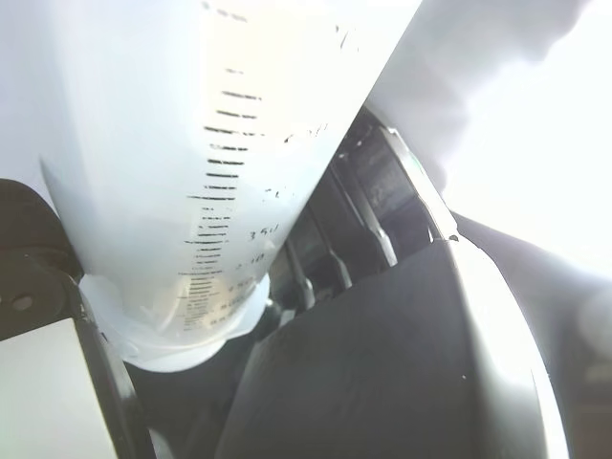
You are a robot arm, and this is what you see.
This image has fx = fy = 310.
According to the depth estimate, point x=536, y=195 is 41 cm from the camera.
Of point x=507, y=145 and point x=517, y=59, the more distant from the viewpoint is point x=507, y=145.
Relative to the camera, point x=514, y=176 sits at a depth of 40 cm.
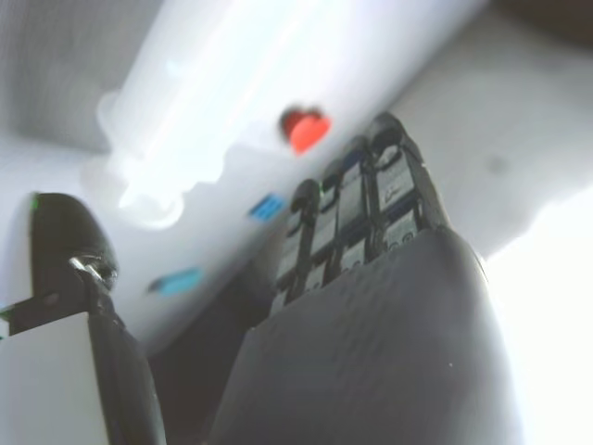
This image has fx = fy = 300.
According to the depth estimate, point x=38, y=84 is 16 cm from the camera.
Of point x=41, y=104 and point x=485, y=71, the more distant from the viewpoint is point x=485, y=71.
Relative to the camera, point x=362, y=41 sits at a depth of 28 cm.
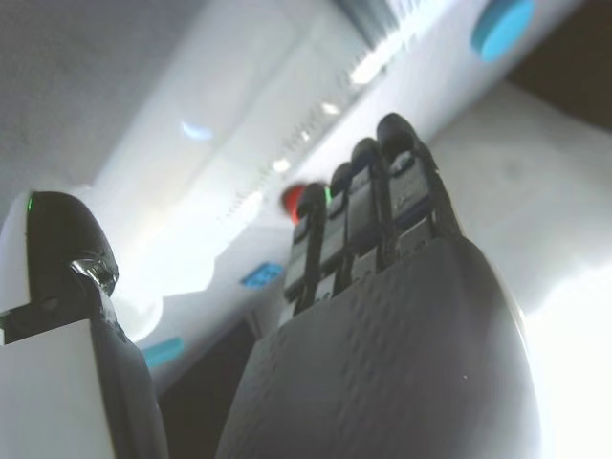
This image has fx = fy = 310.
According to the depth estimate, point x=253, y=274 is 38 cm from the camera.
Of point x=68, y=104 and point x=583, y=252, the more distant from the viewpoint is point x=583, y=252.
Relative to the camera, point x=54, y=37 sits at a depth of 11 cm.
